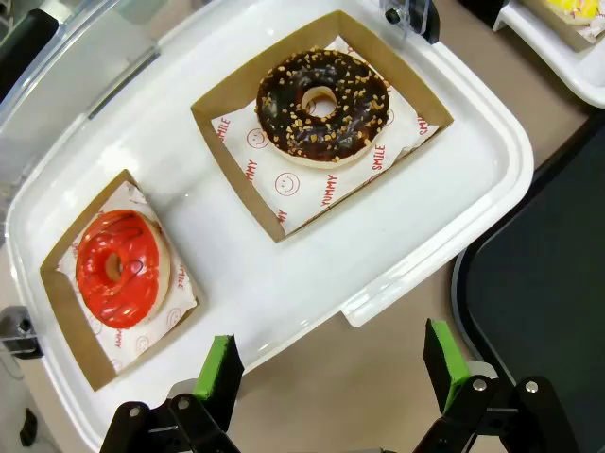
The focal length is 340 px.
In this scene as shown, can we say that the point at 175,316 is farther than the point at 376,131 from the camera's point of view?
Yes

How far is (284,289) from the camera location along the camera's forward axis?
0.242 m

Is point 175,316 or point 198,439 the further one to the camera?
point 175,316

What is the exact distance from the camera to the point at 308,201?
241 millimetres

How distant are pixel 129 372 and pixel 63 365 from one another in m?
0.084

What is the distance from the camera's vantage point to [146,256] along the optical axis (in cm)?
22.9

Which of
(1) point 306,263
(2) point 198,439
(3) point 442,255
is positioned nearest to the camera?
(2) point 198,439

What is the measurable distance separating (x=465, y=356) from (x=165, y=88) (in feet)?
1.125

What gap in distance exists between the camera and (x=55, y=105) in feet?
0.786

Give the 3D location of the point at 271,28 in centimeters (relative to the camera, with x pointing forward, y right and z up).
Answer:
(26.8, -3.4, 19.7)

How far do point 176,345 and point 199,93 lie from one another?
21.7 cm

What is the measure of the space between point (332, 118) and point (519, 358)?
217 millimetres

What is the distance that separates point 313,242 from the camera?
0.241 m

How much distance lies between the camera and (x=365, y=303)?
0.213m

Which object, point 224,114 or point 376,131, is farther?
point 224,114

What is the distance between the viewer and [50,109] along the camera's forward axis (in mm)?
238

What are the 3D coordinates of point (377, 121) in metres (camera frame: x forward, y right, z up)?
(0.212, 0.045, 0.081)

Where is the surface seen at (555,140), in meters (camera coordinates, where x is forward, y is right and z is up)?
(0.219, 0.200, 0.085)

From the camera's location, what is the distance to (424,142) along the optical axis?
0.215 meters

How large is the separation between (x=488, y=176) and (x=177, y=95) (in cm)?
27.1

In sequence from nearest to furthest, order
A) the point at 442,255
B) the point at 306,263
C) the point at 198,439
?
1. the point at 198,439
2. the point at 442,255
3. the point at 306,263

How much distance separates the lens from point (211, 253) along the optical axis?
0.255 m

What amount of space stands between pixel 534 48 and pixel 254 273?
0.301m
